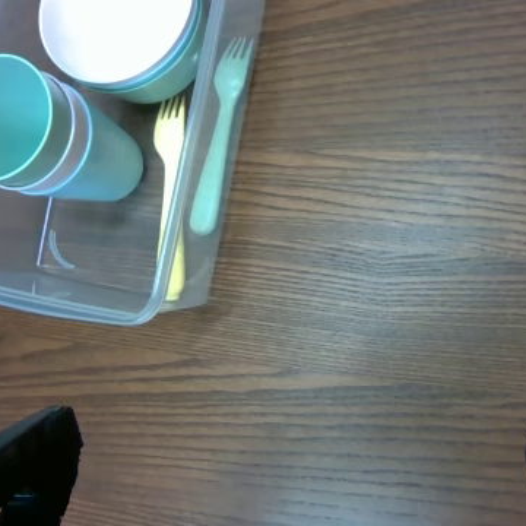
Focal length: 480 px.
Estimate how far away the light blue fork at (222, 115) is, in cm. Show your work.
True span ≈ 13.5 cm
Endpoints: (198, 234), (239, 38)
Span in the image = √((239 - 198)² + (234 - 38)²) = 200 px
Depth = focal length · true span / span in the image = 480 · 13.5 / 200 = 32.4 cm
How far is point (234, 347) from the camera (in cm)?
35.6
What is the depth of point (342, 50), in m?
0.360
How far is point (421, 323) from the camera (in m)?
0.328
